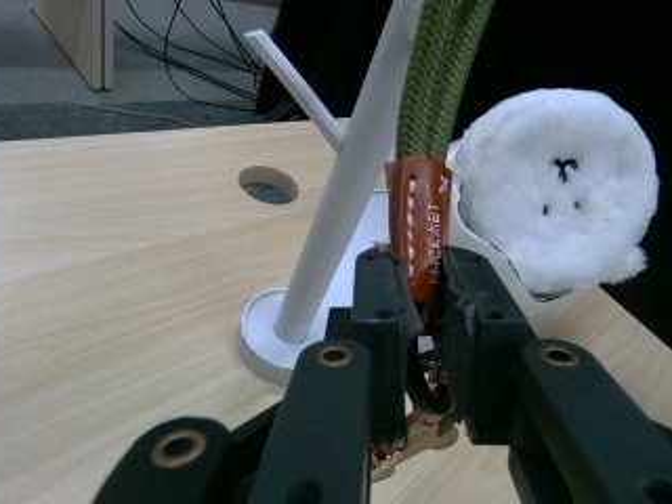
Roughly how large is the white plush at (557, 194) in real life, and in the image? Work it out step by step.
Actual size ≈ 12.4 cm
Endpoints: (539, 91), (574, 287)
Size in the image = √((574 - 539)² + (287 - 91)²) = 199 px
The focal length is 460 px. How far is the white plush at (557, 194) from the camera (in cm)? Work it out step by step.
Distance from the camera = focal length × actual size / size in the image = 460 × 12.4 / 199 = 28.7 cm
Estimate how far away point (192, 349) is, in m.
0.24
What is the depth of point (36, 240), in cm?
25.2
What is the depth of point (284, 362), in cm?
24.5
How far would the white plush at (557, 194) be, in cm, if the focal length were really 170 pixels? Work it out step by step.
Distance from the camera = focal length × actual size / size in the image = 170 × 12.4 / 199 = 10.6 cm
